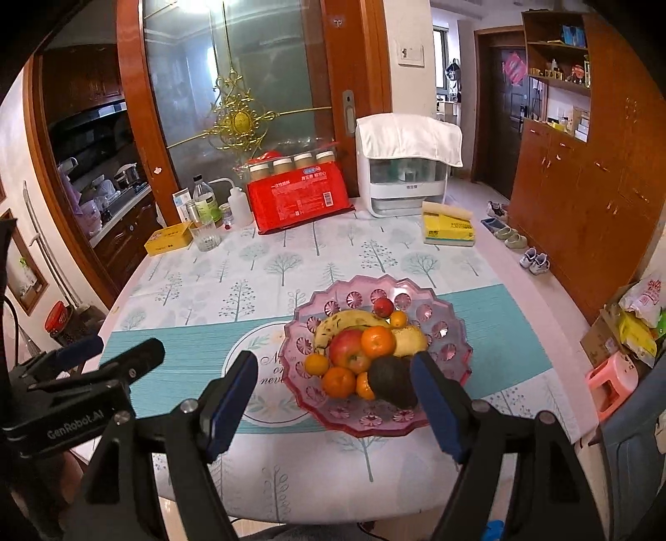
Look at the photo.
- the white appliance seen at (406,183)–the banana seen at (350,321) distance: 448 millimeters
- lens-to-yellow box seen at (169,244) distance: 725 millimeters
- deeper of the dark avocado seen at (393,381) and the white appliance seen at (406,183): The white appliance
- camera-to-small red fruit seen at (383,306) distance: 412 millimeters
